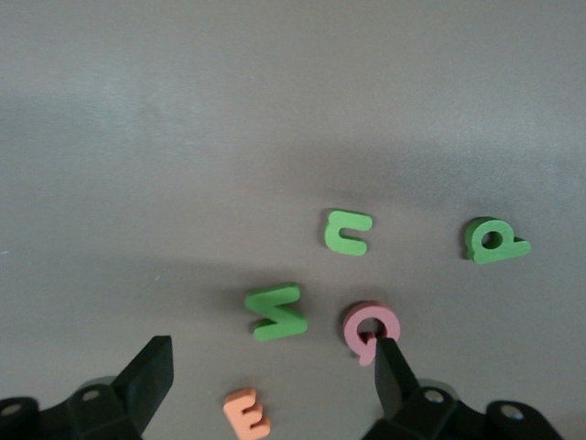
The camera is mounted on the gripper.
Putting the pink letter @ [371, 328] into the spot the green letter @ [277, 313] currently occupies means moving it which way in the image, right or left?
Left.
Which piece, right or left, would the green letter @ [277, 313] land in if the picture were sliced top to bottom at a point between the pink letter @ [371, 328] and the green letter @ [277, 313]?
Left.
